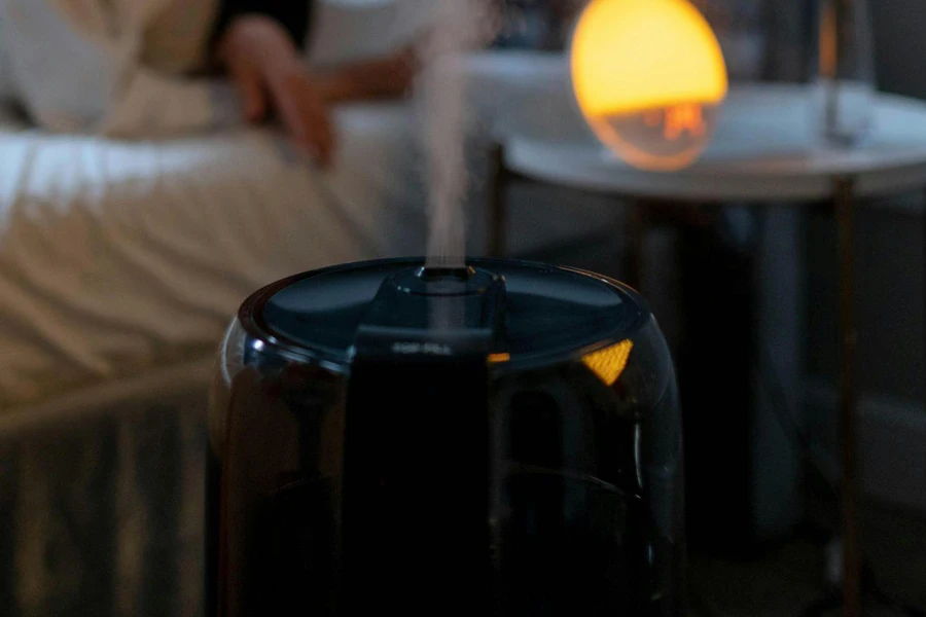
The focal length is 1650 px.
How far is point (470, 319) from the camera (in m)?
0.809
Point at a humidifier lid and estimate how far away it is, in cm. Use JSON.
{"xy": [422, 315], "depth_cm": 81.0}
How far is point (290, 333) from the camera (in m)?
0.821
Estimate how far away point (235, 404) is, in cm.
83.6
